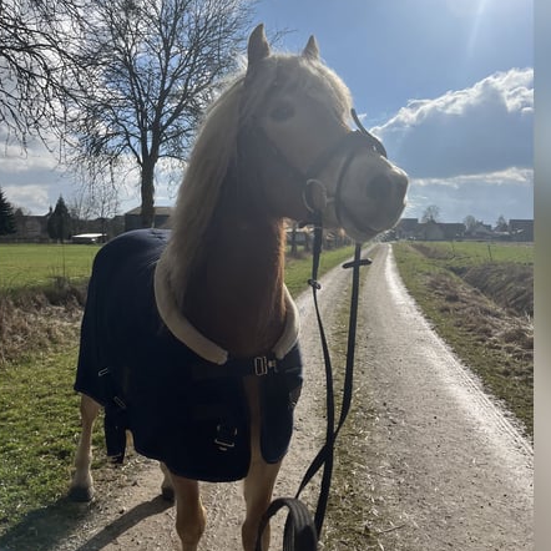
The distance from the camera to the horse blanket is 1.52 meters.
